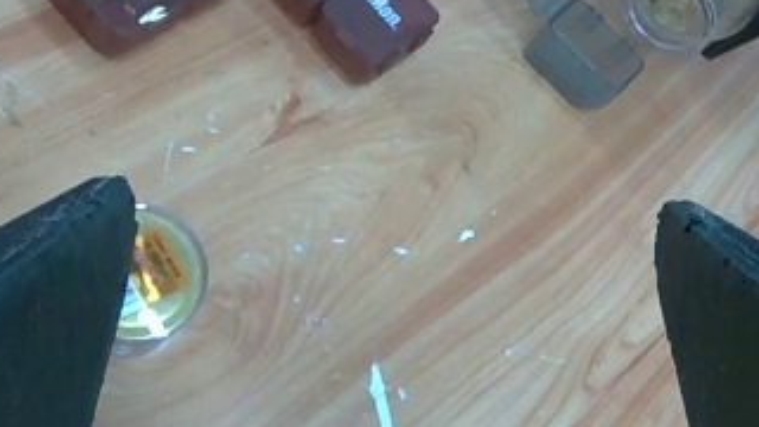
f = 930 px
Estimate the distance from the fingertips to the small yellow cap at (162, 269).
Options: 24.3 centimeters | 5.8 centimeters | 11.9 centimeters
11.9 centimeters
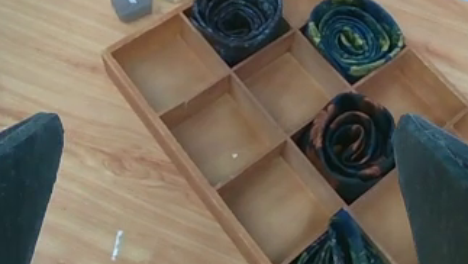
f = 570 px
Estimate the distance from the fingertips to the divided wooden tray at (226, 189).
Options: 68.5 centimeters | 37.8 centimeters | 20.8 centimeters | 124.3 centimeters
37.8 centimeters
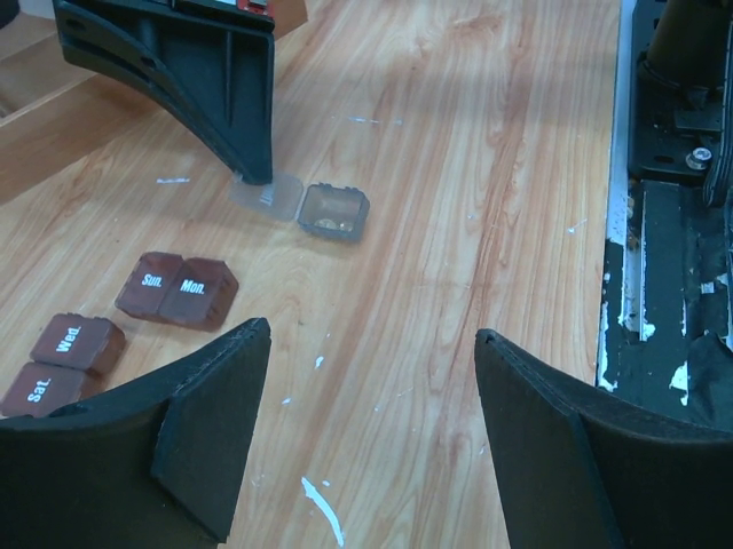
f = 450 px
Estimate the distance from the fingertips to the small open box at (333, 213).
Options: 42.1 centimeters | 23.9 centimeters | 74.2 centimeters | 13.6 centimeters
13.6 centimeters
